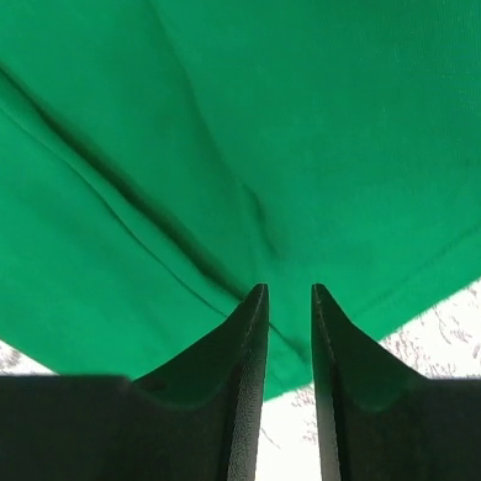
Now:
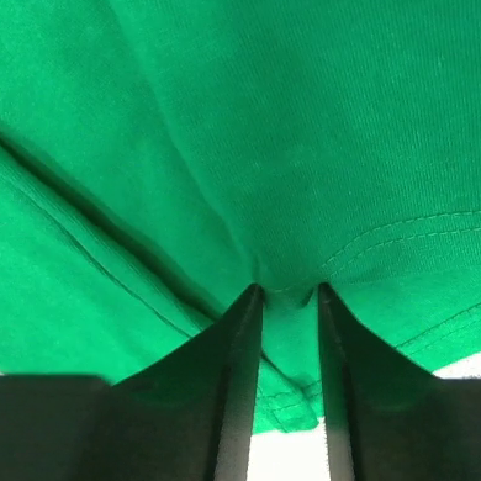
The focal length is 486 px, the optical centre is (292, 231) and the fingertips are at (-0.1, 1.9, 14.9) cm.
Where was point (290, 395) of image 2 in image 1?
[287, 354]
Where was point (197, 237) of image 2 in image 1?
[212, 209]
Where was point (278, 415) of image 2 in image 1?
[277, 374]
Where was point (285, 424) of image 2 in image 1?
[283, 381]
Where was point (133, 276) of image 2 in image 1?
[157, 243]
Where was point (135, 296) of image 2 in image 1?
[157, 261]
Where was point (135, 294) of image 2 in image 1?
[158, 259]
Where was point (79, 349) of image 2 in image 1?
[98, 327]
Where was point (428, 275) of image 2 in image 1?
[399, 231]
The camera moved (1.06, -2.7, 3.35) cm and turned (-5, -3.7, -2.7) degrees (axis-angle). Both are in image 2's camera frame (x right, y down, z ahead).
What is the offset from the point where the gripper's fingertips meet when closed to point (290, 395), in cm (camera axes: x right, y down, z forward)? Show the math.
Same point in image 1: (287, 354)
Lens distortion: small
With the camera's turn undone = (287, 354) rotated by (5, 3.7, 2.7) degrees = (314, 310)
Disparity in y = 310 − 395 = -85 px
Pixels from centre = 310 − 231 = 79 px
Depth = (focal length × move down − pixels from centre × move ahead) / disparity = (486 × (-2.7) − 79 × 3.35) / (-85) = (-1312.2 − 264.65) / (-85) = -1576.85 / (-85) = 18.6 cm
Right of the camera = (x − centre x) × depth / focal length = (290 − 292) × 18.6 / 486 = -0.1 cm
Down from the camera = (y − centre y) × depth / focal length = (395 − 231) × 18.6 / 486 = 6.3 cm
From the fingertips = (right, down, depth) − fingertips = (-0.1, 6.3, 18.6) − (-0.1, 1.9, 14.9) = (0.0, 4.4, 3.7) cm
Between the fingers? no
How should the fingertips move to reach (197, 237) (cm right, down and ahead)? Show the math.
Same point in image 1: (212, 209)
Lens distortion: small
With the camera's turn undone = (212, 209) rotated by (5, 3.7, 2.7) degrees = (246, 164)
Disparity in y = 164 − 237 = -73 px
Pixels from centre = 164 − 231 = -67 px
Depth = (focal length × move down − pixels from centre × move ahead) / disparity = (486 × (-2.7) − (-67) × 3.35) / (-73) = (-1312.2 − (-224.45)) / (-73) = -1087.75 / (-73) = 14.9 cm
Right of the camera = (x − centre x) × depth / focal length = (197 − 292) × 14.9 / 486 = -2.9 cm
Down from the camera = (y − centre y) × depth / focal length = (237 − 231) × 14.9 / 486 = 0.2 cm
From the fingertips = (right, down, depth) − fingertips = (-2.9, 0.2, 14.9) − (-0.1, 1.9, 14.9) = (-2.8, -1.7, 0.0) cm
Between the fingers? maybe
